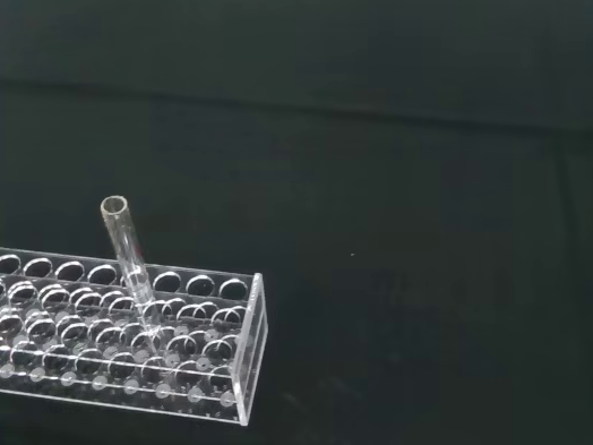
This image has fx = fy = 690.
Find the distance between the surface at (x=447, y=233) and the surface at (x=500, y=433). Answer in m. 0.179
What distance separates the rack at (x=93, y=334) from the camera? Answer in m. 0.498
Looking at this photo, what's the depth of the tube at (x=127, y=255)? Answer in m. 0.453
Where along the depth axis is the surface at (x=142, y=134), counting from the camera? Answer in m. 0.688
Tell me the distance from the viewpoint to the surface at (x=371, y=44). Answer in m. 0.780
